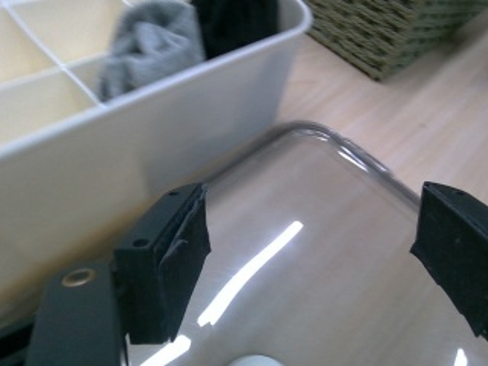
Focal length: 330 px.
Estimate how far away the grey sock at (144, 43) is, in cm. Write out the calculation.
Real size ~ 4.5 cm
Opposite edges: (107, 58), (196, 23)
Size in pixels = sqrt((196 - 107)**2 + (58 - 23)**2) = 96 px
Depth = focal length * real size / size in pixels = 330 * 4.5 / 96 = 15.5 cm
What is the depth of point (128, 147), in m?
0.136
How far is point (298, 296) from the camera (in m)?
0.167
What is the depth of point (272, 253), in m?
0.177
